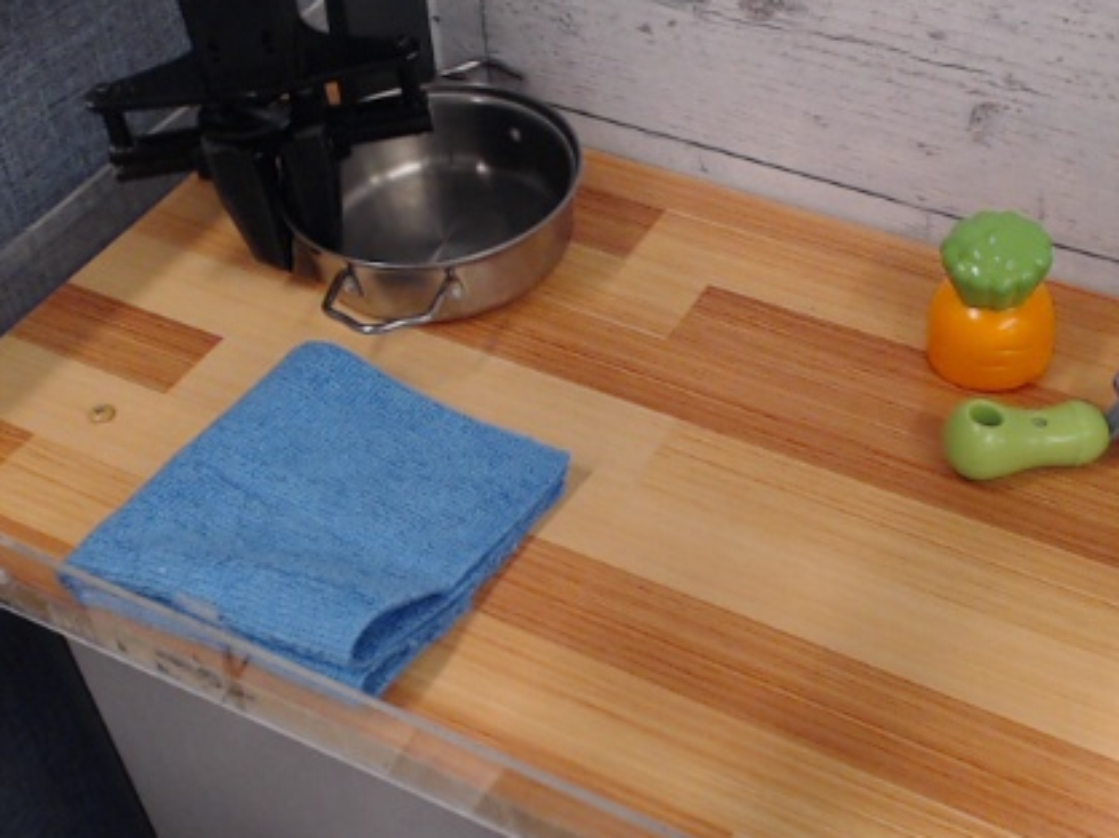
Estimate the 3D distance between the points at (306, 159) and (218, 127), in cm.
2.8
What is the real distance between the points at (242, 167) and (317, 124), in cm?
2.7
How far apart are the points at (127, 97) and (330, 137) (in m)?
0.06
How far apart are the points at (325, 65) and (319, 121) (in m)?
0.02
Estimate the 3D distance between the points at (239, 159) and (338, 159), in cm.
3.0
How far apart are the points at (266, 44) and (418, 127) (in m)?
0.06
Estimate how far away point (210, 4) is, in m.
0.47
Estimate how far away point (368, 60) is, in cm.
50.1
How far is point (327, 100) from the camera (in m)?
0.51
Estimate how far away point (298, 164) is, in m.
0.51
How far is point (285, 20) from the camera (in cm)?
48.2
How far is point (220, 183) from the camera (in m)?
0.51
